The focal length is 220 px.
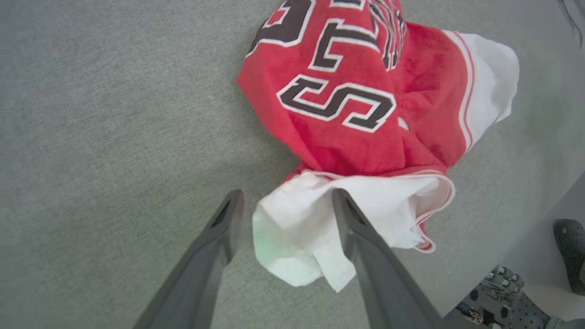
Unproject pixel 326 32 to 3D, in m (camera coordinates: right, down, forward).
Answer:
(0.021, -0.076, 0.136)

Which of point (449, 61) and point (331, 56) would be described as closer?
point (331, 56)

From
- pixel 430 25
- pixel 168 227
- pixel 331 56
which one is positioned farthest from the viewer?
pixel 430 25

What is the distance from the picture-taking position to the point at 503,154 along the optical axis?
0.811 feet

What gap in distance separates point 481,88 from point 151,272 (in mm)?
309

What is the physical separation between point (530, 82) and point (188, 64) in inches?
16.36

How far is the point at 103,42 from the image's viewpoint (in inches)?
6.91

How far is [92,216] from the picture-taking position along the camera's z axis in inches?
5.95

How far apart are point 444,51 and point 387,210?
0.490 ft

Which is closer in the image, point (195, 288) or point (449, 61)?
point (195, 288)

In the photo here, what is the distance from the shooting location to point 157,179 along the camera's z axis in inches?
6.43

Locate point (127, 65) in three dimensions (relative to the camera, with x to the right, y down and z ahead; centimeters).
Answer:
(-13.1, -7.4, 17.6)

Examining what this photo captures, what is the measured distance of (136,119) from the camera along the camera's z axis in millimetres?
168

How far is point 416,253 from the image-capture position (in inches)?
8.07

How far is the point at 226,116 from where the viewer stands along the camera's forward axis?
181 mm

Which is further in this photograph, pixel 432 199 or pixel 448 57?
pixel 448 57

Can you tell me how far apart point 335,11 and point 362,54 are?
34 millimetres

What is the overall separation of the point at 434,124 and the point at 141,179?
0.23 m

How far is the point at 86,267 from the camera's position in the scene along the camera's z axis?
5.73 inches

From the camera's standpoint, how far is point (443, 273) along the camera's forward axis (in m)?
0.21

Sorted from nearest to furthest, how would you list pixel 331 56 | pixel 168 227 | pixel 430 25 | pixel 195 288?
1. pixel 195 288
2. pixel 331 56
3. pixel 168 227
4. pixel 430 25

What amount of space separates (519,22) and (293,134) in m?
0.41

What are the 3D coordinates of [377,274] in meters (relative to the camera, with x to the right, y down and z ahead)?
(0.025, 0.034, 0.064)
